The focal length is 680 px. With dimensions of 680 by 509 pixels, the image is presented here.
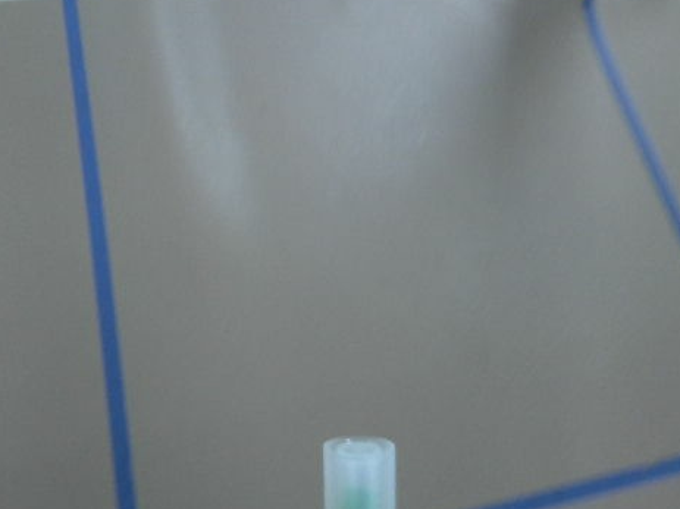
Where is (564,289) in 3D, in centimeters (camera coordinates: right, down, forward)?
(15.1, 2.4, 46.4)

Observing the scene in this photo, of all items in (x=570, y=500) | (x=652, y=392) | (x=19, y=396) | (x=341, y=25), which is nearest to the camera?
(x=19, y=396)

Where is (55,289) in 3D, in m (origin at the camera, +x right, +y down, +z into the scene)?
(-0.171, 0.021, 0.403)

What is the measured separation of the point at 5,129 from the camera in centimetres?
43.9

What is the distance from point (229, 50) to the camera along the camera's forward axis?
495 millimetres

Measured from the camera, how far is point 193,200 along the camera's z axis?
443 mm

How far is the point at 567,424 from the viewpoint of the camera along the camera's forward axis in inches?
16.76

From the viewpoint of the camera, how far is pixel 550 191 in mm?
495

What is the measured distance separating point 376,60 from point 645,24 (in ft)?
0.785

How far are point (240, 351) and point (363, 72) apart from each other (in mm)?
231

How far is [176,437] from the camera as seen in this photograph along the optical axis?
381mm

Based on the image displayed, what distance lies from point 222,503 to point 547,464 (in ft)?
0.636

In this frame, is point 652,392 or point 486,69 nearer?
point 652,392

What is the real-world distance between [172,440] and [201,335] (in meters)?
0.064

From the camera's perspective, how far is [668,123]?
54.0 centimetres

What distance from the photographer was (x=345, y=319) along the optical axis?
1.405 feet

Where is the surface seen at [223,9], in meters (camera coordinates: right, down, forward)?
(-0.087, -0.183, 0.508)

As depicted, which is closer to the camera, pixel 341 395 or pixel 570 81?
pixel 341 395

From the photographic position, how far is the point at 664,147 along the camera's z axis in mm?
529

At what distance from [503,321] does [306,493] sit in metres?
0.167

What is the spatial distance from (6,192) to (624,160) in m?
0.434

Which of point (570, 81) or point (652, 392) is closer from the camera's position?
point (652, 392)

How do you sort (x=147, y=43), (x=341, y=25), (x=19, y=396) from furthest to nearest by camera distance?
(x=341, y=25)
(x=147, y=43)
(x=19, y=396)
